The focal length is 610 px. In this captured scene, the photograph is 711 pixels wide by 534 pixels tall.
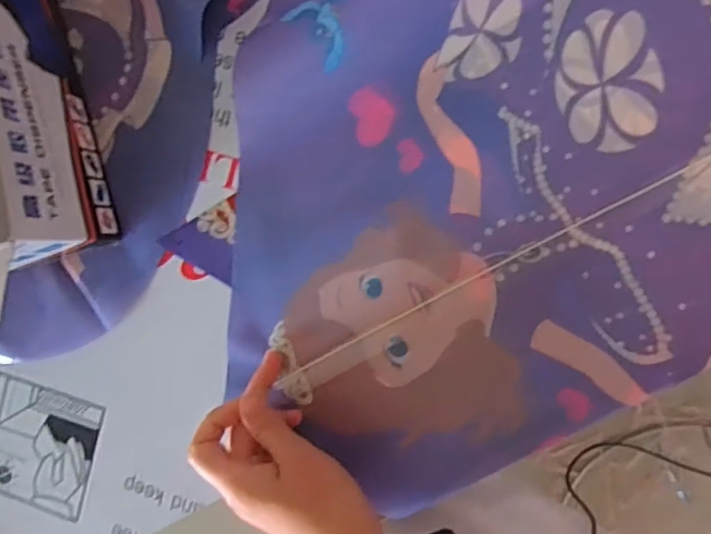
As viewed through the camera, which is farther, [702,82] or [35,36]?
[35,36]

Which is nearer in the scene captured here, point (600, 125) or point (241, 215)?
point (600, 125)

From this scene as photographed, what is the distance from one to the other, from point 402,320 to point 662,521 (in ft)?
1.998

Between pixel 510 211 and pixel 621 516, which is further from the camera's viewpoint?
pixel 621 516

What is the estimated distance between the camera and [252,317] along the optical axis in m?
0.436

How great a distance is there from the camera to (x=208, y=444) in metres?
0.397

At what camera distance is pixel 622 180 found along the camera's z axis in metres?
0.365

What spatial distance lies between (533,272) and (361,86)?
0.547 ft

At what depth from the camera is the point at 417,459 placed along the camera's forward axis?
1.343 feet

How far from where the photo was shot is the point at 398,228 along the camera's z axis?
41.0 centimetres

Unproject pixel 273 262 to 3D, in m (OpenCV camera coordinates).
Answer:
(-0.056, -0.004, 0.428)

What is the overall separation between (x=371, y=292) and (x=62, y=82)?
0.845 feet

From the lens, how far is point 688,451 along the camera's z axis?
2.474ft

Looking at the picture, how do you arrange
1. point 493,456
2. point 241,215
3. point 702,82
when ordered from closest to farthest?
point 702,82
point 493,456
point 241,215

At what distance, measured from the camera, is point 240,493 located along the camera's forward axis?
0.375 m

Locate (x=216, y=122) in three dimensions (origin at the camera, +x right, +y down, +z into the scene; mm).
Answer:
(-97, -102, 439)

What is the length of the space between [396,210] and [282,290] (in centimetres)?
9.6

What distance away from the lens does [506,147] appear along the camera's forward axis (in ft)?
1.266

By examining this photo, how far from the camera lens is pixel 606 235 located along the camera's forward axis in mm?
371

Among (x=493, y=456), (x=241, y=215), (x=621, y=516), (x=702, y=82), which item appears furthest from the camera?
(x=621, y=516)

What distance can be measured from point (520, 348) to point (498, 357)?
0.051ft

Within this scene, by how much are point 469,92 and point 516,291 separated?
133 millimetres

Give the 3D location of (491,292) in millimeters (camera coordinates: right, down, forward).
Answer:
(88, 17, 393)
